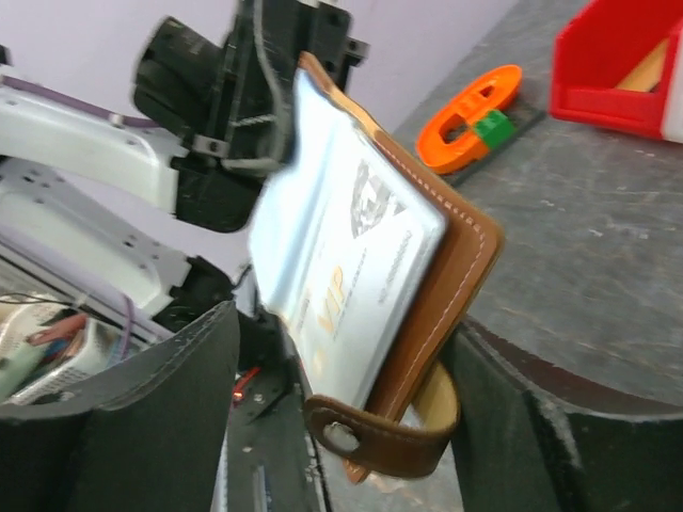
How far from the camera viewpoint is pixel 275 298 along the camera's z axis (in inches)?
7.83

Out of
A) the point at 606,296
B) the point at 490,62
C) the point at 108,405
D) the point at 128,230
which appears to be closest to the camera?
the point at 108,405

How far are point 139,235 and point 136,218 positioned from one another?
1.115ft

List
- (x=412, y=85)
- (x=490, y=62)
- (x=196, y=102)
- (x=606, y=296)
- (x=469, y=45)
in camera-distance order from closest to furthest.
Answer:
(x=606, y=296) < (x=196, y=102) < (x=490, y=62) < (x=469, y=45) < (x=412, y=85)

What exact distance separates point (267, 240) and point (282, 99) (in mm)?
63

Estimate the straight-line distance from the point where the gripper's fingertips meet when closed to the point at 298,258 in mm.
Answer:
44

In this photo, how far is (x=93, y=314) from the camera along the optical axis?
819mm

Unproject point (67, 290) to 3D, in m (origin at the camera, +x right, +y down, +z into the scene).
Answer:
(-0.471, 0.060, 0.788)

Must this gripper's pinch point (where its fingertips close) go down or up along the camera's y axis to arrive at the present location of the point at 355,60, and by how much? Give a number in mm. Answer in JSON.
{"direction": "up", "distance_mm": 135}

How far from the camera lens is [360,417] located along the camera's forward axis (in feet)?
0.333

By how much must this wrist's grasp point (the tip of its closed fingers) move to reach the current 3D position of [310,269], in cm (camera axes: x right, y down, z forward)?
(-1.0, -1.2, 2.7)

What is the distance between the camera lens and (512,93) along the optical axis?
49.5cm

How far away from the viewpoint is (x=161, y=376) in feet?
0.282

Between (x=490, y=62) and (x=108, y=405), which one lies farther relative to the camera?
(x=490, y=62)

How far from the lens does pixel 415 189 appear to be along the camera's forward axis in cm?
12.2

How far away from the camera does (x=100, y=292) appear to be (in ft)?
2.680

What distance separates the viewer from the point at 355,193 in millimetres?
146

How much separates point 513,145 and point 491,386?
0.434 m

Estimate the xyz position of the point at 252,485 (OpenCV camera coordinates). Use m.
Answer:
(-0.085, 0.219, 0.436)

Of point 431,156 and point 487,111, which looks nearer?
point 487,111

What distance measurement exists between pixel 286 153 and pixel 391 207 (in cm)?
8.1

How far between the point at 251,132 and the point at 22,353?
807mm

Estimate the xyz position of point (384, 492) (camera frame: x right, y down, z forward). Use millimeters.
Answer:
(31, 170, 329)

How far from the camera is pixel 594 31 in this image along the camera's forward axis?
1.252 ft

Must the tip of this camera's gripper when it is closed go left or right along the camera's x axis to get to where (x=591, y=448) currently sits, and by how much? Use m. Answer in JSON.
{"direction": "right", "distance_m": 0.032}

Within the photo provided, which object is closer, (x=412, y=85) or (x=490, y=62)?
(x=490, y=62)

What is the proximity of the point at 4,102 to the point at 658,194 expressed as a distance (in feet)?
1.591
